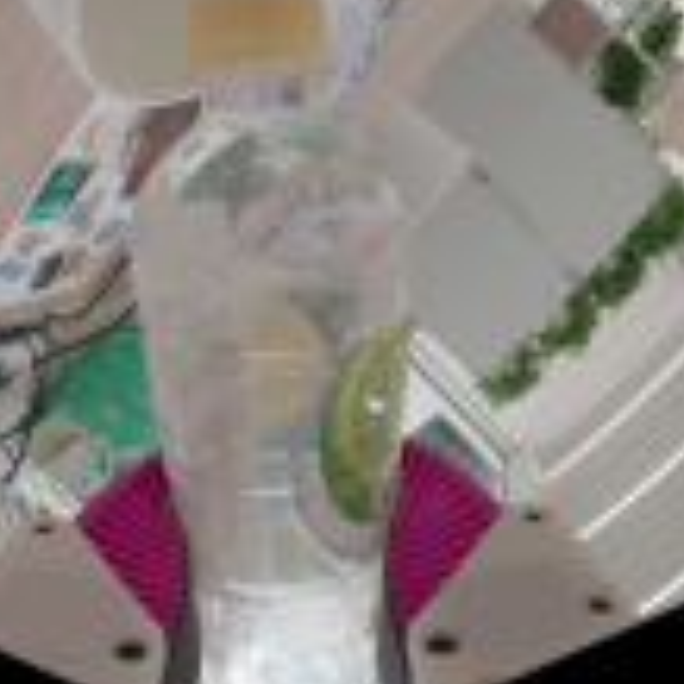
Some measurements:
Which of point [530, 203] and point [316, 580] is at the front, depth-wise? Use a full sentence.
Of point [530, 203] and point [316, 580], the one in front from the camera's view is point [316, 580].

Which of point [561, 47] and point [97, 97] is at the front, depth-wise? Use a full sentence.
Of point [561, 47] and point [97, 97], the one in front from the camera's view is point [97, 97].

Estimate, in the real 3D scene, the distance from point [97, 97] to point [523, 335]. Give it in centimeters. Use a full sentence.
A string stretched from point [97, 97] to point [523, 335] would measure 292 cm.

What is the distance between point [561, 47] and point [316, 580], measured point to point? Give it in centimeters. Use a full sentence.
The actual distance between point [561, 47] and point [316, 580] is close to 316 cm.

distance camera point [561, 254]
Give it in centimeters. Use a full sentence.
The depth of point [561, 254] is 277 cm.

